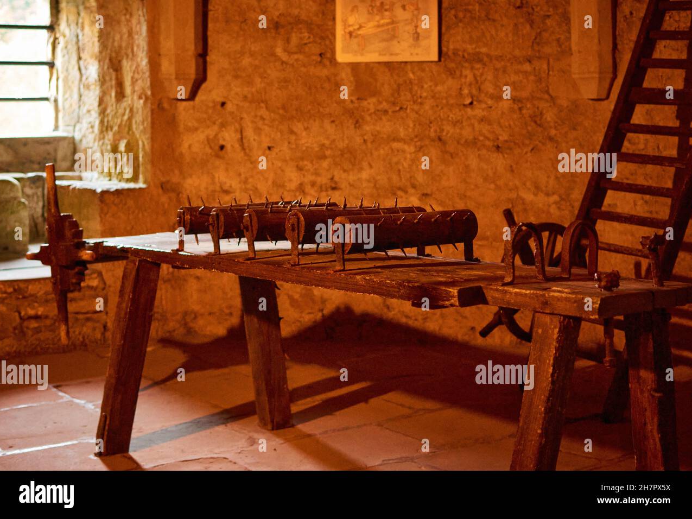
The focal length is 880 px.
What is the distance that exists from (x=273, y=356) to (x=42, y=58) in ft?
12.6

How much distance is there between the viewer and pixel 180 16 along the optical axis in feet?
19.1

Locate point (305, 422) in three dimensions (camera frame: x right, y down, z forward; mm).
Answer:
(-197, 786, 4277)

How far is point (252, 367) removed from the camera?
13.6ft

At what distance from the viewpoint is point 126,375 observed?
386 centimetres

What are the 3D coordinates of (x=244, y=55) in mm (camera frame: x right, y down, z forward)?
(-683, -1372, 5952)

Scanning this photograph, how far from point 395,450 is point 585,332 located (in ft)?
6.95

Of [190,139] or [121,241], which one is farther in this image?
[190,139]

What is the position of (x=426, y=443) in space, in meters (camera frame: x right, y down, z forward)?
(0.35, 0.81, 3.90)

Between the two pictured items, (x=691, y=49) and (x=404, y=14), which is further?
(x=404, y=14)

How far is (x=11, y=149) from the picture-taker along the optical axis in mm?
6629

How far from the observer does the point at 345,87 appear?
5898mm

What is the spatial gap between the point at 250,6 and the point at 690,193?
3144 millimetres

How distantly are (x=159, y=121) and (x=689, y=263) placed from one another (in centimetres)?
351

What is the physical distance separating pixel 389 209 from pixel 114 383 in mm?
1450

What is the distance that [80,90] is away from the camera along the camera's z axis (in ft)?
21.5

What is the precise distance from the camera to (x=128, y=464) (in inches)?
147

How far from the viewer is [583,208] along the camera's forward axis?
4.66 m

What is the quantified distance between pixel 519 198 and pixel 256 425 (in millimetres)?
2416

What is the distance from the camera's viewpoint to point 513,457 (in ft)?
8.19
